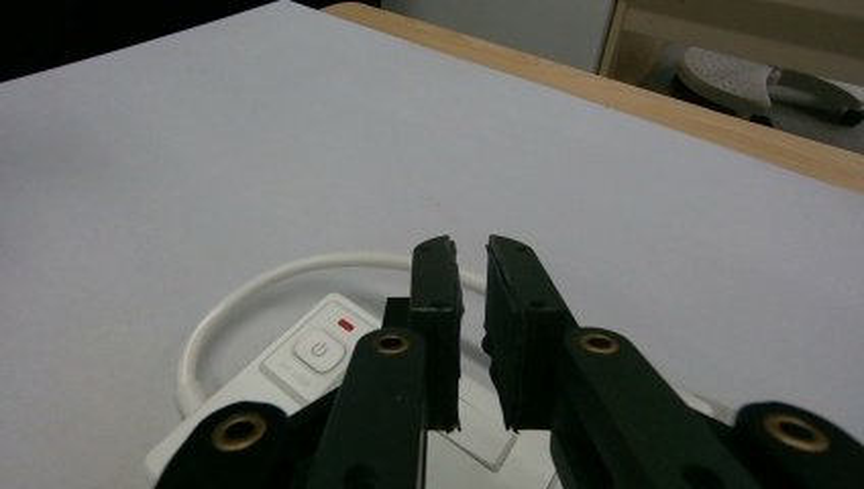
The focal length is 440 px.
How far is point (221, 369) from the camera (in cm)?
18.3
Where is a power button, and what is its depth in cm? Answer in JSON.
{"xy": [318, 351], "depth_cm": 16.0}
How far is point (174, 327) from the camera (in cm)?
19.8
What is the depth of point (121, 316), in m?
0.201
